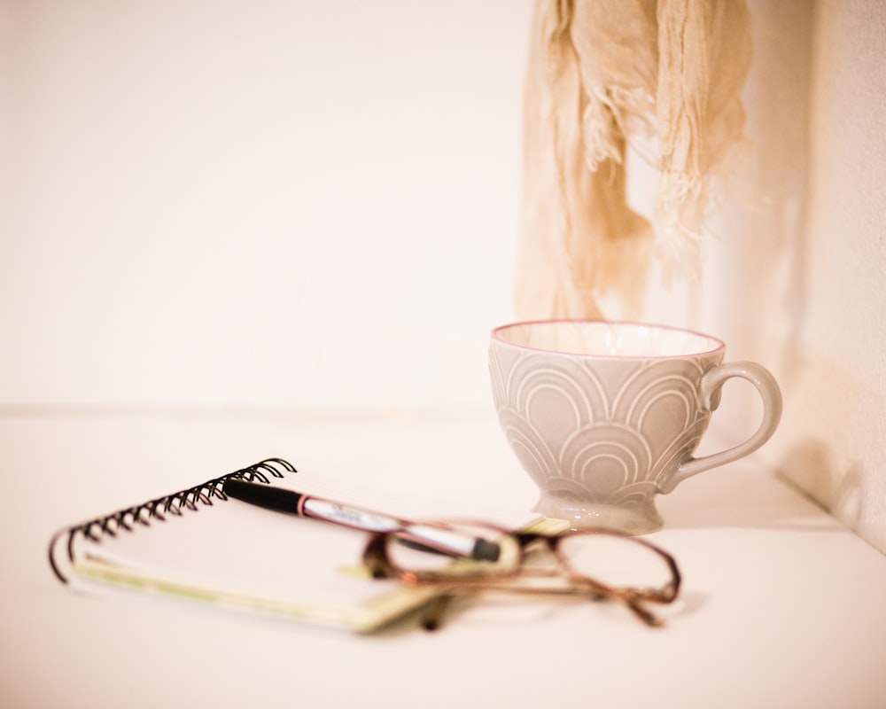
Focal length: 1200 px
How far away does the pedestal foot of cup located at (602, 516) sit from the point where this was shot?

569 mm.

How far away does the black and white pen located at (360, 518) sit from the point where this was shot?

513 mm.

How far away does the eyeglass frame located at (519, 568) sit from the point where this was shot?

482 mm.

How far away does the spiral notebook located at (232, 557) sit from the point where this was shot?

489 mm.

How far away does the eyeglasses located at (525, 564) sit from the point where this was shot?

517 mm.

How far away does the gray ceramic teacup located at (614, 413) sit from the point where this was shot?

542 mm.

